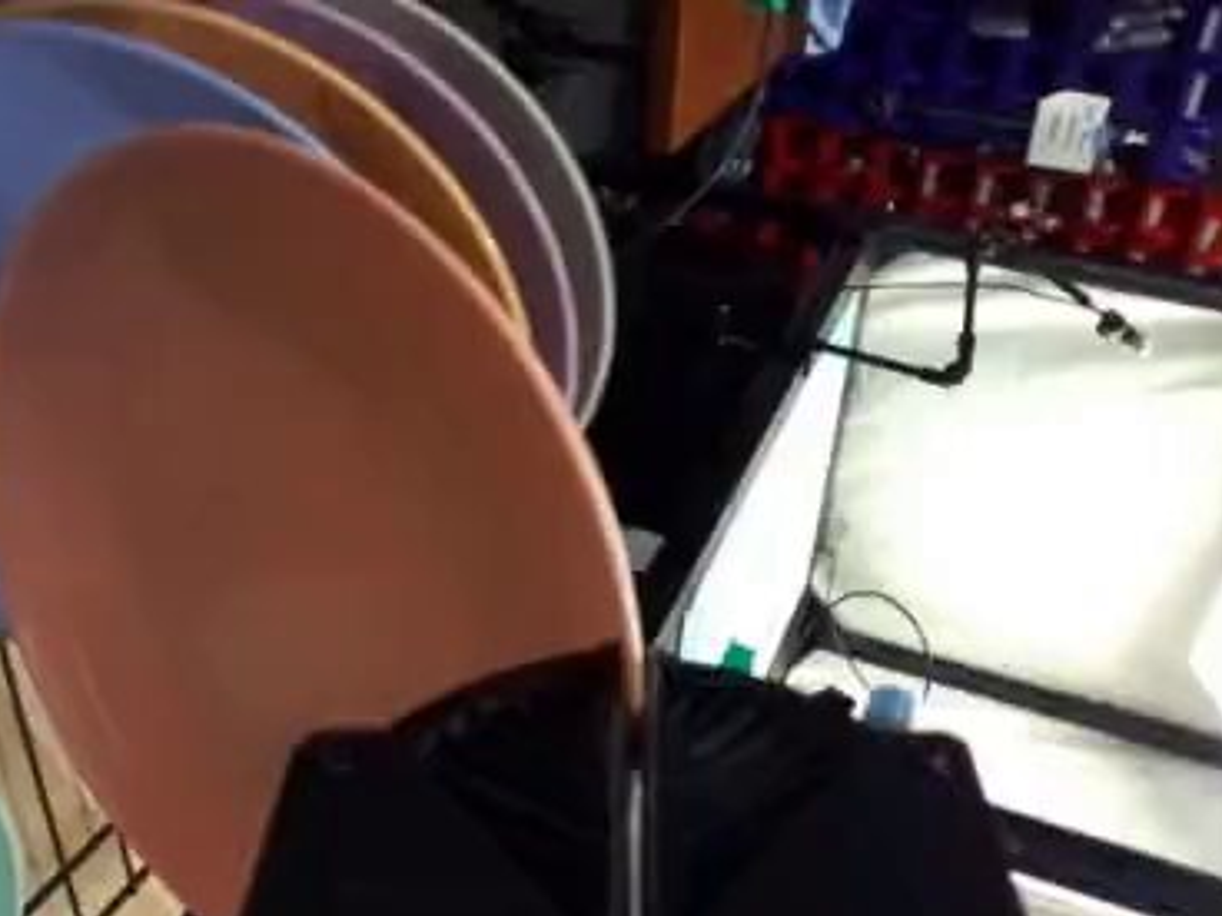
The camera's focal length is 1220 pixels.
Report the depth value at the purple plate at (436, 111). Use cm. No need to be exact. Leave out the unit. 29
